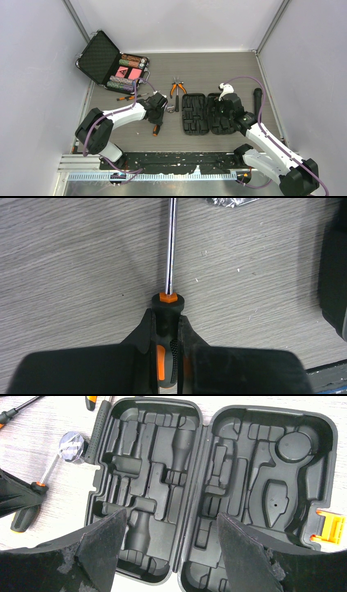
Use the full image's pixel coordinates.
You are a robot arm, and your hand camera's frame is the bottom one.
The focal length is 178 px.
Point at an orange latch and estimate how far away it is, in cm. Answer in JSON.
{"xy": [330, 527], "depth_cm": 21.7}
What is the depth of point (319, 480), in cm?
19.7
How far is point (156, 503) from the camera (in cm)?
24.8
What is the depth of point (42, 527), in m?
0.326
